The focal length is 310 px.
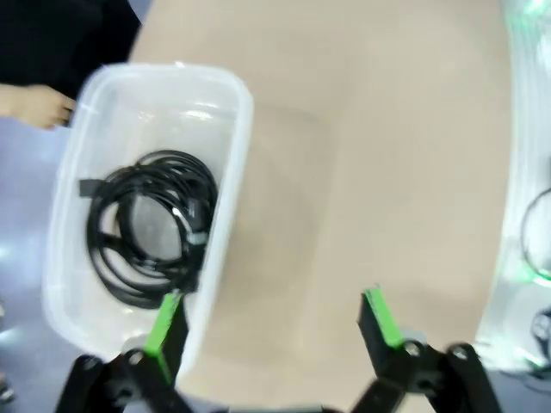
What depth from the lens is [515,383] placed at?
0.465m

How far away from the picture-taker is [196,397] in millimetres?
396

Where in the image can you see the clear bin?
(228, 185)

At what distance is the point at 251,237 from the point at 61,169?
0.252m

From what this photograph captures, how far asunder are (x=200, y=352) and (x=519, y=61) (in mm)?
841

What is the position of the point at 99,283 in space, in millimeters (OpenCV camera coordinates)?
(-249, 103, 387)

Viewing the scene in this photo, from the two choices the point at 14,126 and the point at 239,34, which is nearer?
the point at 239,34

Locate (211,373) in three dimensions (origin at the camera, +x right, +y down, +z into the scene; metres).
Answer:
(-0.090, 0.230, 0.394)

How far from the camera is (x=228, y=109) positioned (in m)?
0.369

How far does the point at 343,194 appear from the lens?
38.0 cm

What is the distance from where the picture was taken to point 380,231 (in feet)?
1.225

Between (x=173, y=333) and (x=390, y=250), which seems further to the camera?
(x=390, y=250)

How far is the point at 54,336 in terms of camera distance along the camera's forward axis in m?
1.459

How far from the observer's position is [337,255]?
1.244 feet

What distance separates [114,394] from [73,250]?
1.080ft

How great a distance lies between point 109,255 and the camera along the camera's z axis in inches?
16.02

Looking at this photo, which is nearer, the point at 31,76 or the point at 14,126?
the point at 31,76

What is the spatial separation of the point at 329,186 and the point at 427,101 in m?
0.181
